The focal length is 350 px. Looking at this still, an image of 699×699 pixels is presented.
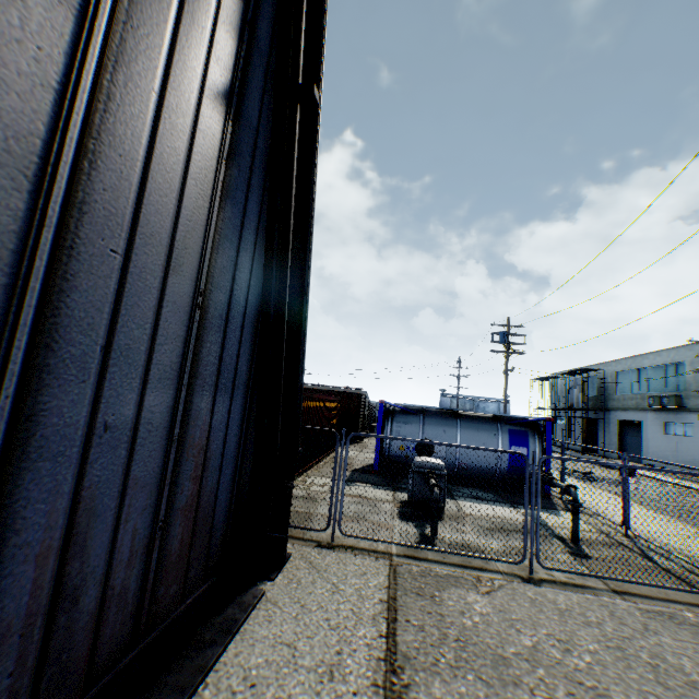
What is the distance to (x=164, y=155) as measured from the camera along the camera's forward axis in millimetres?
2369

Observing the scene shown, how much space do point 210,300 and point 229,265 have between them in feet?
1.58

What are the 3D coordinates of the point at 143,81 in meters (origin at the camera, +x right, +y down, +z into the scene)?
(-1.26, -1.64, 2.14)

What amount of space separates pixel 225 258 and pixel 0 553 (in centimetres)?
249

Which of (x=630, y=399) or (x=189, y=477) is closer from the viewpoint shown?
(x=189, y=477)

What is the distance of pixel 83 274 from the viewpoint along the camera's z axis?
1.85 meters

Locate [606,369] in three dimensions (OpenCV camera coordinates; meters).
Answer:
(27.55, 2.16, 37.44)

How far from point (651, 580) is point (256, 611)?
771 centimetres

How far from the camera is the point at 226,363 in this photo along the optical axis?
3.47m

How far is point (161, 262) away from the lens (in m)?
2.43

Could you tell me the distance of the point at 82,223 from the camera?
182 centimetres

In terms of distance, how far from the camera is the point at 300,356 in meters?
4.79

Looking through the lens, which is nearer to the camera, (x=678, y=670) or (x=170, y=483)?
(x=170, y=483)

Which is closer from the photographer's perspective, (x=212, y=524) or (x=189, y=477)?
(x=189, y=477)

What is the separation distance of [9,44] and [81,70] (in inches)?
13.6

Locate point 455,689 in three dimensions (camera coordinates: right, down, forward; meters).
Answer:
(0.90, 2.86, 2.94)

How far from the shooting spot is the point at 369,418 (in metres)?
36.9

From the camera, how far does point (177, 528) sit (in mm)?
2883

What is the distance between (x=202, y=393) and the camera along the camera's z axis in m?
3.09

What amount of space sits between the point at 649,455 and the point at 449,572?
35.8 m

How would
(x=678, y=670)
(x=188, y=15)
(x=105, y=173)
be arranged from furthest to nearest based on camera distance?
(x=678, y=670) → (x=188, y=15) → (x=105, y=173)

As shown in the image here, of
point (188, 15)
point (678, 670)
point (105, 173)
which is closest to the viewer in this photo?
point (105, 173)

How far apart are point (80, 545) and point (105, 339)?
3.85 ft
